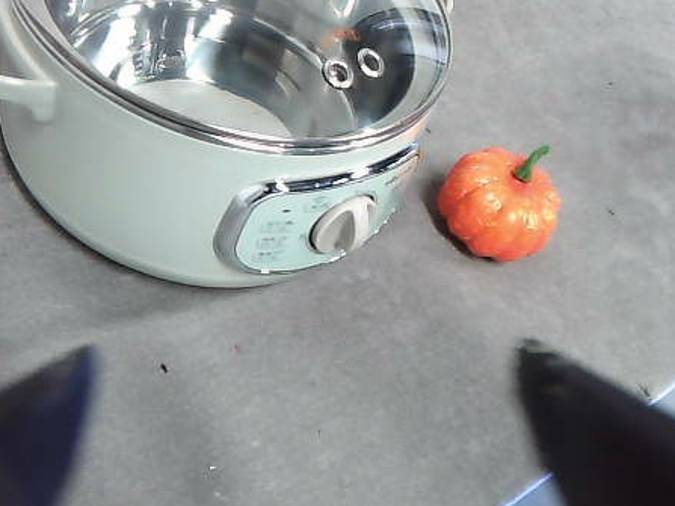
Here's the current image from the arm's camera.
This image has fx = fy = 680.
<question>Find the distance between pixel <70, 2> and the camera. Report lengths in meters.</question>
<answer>0.361 m</answer>
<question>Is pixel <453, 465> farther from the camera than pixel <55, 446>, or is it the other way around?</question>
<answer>pixel <453, 465></answer>
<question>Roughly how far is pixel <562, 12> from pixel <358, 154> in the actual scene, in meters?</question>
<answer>0.527 m</answer>
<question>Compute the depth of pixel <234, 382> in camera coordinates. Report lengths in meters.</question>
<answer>0.378 m</answer>
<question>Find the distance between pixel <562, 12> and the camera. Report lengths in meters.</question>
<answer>0.745 m</answer>
